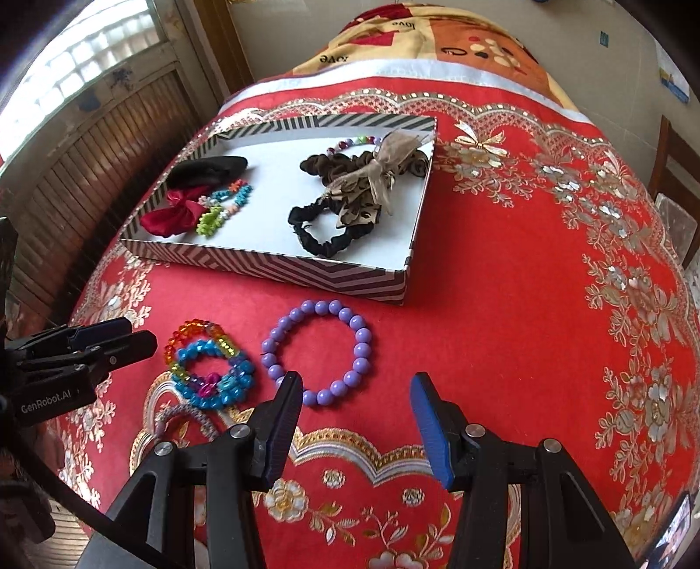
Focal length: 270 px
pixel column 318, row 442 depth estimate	14 centimetres
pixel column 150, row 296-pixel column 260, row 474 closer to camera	pixel column 260, row 474
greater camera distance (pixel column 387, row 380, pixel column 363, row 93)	pixel column 363, row 93
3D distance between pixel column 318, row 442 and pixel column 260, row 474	8 centimetres
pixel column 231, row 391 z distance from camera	15 centimetres
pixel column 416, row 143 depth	20 centimetres
